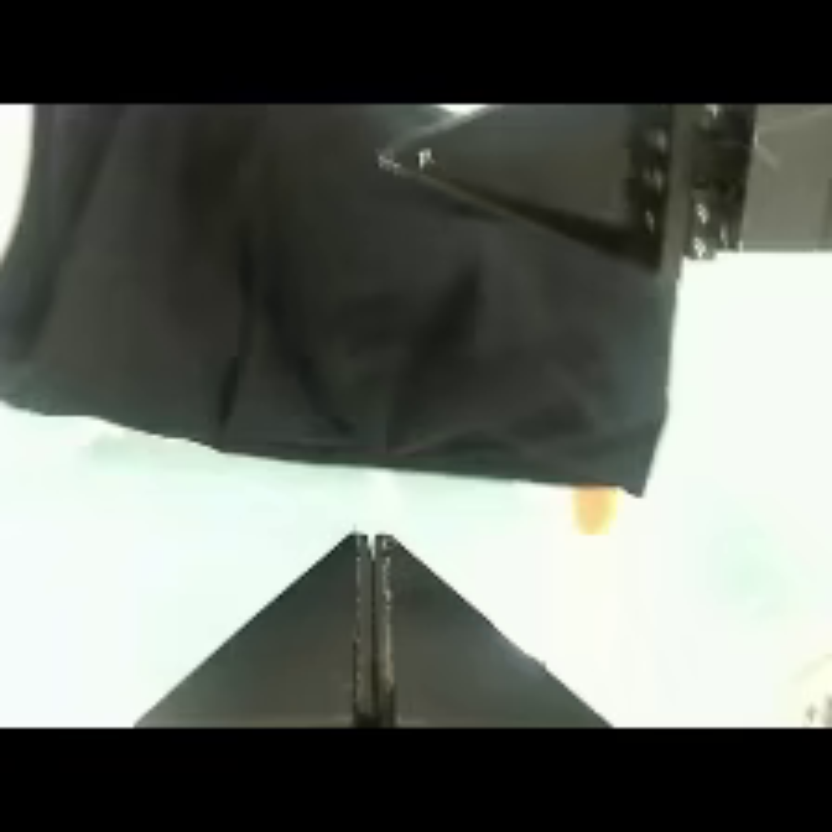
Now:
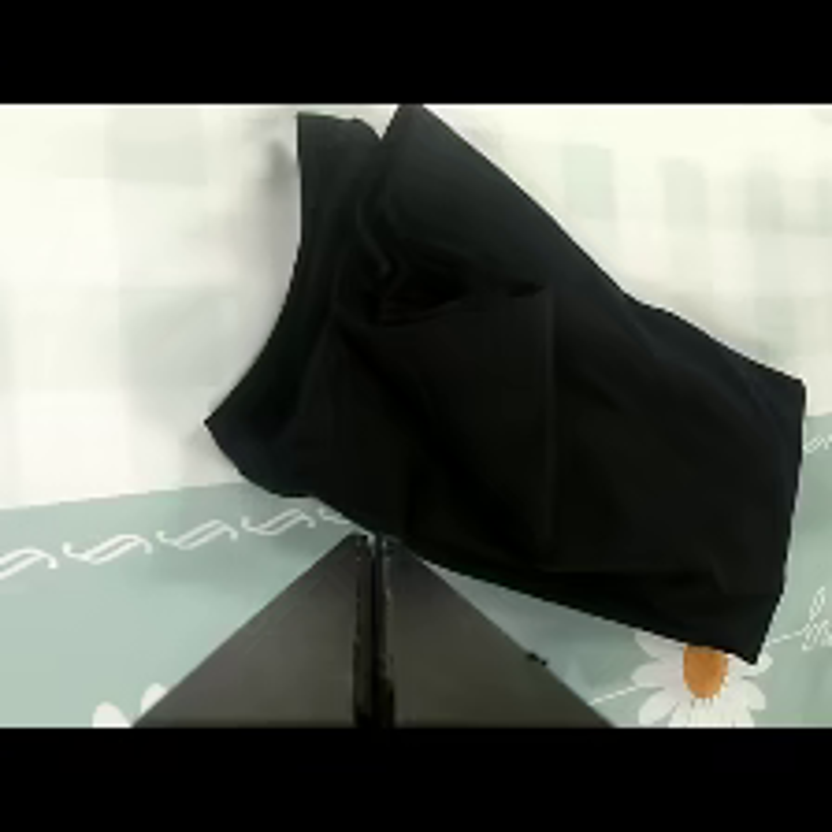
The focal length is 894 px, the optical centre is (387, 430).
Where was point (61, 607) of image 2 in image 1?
out of view
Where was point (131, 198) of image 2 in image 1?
out of view
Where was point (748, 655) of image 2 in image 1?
[633, 488]
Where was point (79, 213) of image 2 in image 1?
out of view
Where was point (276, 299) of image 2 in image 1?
[25, 179]
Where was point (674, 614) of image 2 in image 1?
[553, 465]
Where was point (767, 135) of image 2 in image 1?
out of view
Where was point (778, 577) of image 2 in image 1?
[659, 403]
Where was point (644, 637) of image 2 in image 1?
[525, 491]
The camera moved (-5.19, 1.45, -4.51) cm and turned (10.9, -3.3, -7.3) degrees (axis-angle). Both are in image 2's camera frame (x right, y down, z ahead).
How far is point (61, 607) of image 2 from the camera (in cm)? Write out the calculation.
Match in image 1: out of view, so can't triangulate
Estimated depth ≈ 32.0 cm
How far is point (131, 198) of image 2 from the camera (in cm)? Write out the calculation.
Match in image 1: out of view, so can't triangulate
Estimated depth ≈ 34.0 cm
